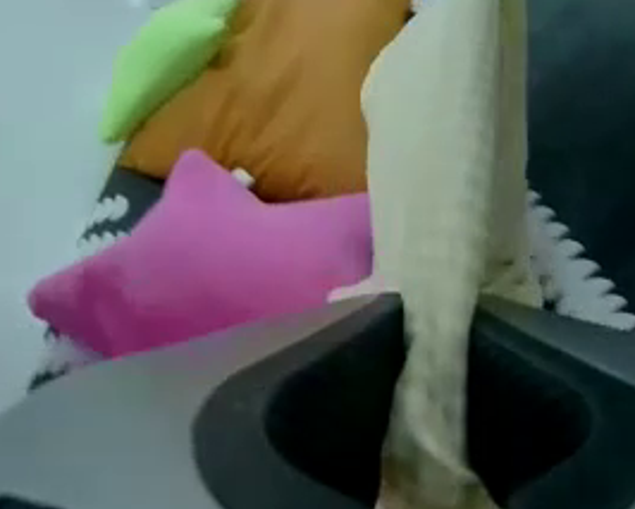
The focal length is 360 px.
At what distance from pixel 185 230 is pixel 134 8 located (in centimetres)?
99.3

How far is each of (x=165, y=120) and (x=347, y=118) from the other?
0.854ft

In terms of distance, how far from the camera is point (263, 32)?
42.1 centimetres

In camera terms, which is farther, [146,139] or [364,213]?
[146,139]

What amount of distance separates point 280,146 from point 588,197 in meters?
0.32

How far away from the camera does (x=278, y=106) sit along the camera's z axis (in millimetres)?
405

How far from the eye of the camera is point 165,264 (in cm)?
28.9

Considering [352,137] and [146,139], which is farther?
[146,139]

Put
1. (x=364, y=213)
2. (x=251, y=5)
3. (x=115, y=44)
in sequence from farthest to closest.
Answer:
(x=115, y=44) → (x=251, y=5) → (x=364, y=213)

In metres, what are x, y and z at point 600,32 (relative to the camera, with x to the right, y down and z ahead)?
(0.256, -0.188, 0.215)

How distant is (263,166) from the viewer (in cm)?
41.8

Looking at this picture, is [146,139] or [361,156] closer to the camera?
[361,156]

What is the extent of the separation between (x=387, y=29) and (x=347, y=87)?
0.13 metres

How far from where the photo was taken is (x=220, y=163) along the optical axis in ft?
1.43

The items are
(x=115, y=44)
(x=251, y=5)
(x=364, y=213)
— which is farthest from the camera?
(x=115, y=44)

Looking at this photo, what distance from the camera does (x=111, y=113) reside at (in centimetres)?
48.2

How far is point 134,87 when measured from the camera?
18.67 inches

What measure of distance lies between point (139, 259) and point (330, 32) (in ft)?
1.13

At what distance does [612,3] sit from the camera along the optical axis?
208 mm

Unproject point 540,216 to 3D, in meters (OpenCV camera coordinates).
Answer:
(0.172, -0.020, 0.248)

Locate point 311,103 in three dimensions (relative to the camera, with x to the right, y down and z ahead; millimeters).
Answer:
(-13, -171, 398)

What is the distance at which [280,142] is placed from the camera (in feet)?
1.33

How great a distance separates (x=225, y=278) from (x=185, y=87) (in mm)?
334
